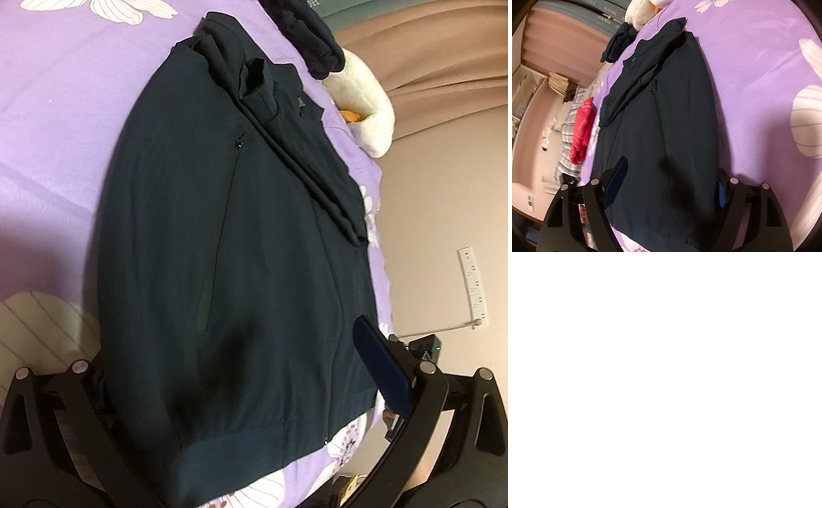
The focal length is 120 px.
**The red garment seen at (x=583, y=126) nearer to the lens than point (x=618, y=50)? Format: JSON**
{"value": false}

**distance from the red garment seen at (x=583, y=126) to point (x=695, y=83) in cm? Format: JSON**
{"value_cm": 91.0}

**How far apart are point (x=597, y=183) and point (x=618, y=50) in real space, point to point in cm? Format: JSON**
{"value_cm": 72.2}

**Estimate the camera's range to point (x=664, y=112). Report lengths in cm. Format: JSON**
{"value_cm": 18.0}

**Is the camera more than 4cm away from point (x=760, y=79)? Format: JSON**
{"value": true}

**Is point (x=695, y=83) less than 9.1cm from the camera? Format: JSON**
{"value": false}

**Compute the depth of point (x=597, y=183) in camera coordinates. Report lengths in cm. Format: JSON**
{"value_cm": 6.8}

